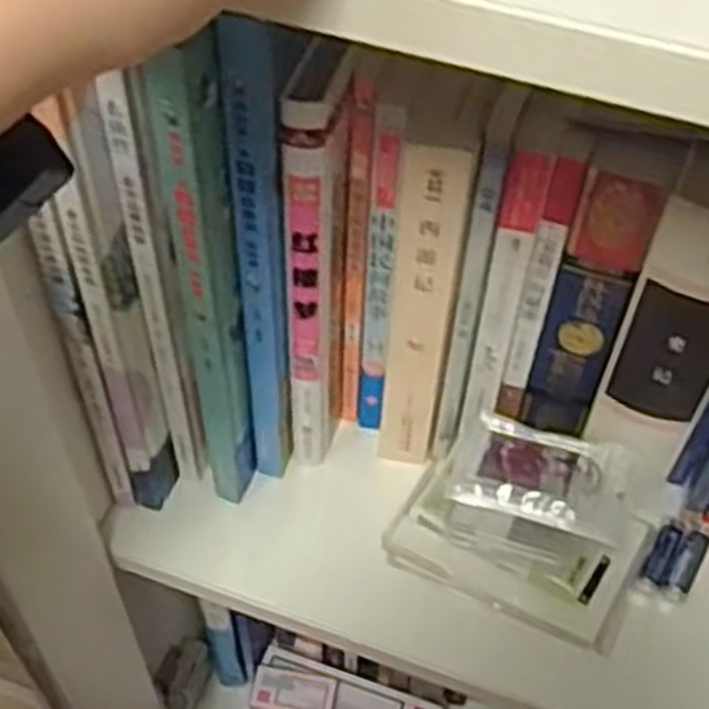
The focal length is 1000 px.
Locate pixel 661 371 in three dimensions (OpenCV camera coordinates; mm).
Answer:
(152, 10, 501)

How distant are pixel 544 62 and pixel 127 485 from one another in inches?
14.83

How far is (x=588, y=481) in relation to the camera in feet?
1.75

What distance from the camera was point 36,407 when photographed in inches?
18.61

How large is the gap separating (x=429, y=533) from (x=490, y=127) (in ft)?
0.74

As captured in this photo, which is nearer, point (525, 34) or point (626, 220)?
point (525, 34)

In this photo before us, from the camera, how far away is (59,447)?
0.50 meters

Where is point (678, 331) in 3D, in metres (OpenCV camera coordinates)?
(0.153, -0.009, 0.481)

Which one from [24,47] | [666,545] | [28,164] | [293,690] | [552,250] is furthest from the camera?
[293,690]

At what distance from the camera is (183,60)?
371 millimetres

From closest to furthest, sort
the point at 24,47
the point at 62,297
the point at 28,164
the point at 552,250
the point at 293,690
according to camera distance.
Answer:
the point at 24,47 < the point at 28,164 < the point at 62,297 < the point at 552,250 < the point at 293,690

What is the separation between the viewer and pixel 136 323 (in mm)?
485

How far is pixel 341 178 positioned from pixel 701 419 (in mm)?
234

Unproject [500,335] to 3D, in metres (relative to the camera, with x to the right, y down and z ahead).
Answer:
(0.079, -0.008, 0.549)

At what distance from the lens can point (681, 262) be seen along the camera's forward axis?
451 millimetres

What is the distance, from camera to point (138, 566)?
58.1cm

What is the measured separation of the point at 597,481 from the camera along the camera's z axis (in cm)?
53.3

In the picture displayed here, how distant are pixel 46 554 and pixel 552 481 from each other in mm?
272

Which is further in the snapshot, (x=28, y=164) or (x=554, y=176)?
(x=554, y=176)

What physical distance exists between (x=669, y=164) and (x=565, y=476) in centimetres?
16.7

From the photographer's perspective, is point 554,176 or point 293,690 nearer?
point 554,176

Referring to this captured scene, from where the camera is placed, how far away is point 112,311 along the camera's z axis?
1.502 ft

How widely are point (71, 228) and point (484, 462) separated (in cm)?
25.2
